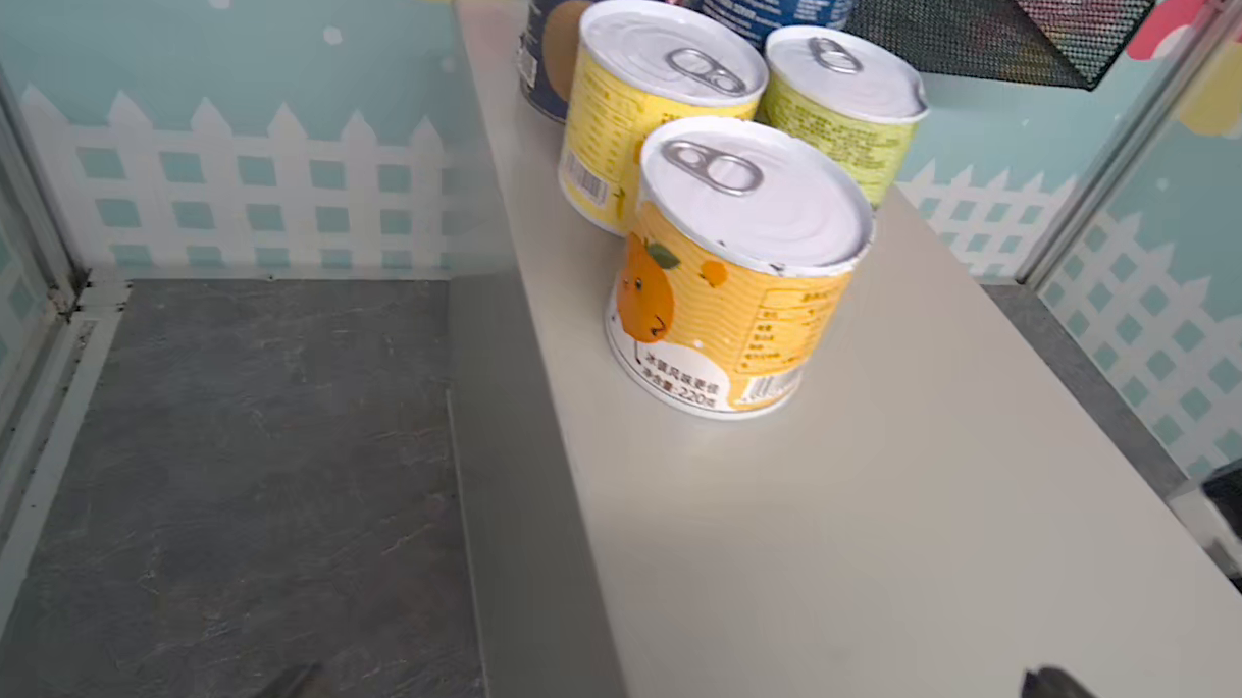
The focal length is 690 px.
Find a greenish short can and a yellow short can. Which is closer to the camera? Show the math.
Greenish short can: at (844, 93), depth ~ 28.0 cm
Yellow short can: at (756, 220), depth ~ 20.1 cm
Depths: 20.1 < 28.0
Closer: yellow short can
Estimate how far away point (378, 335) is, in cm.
66.2
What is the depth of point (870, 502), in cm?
21.7
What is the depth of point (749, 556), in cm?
19.3
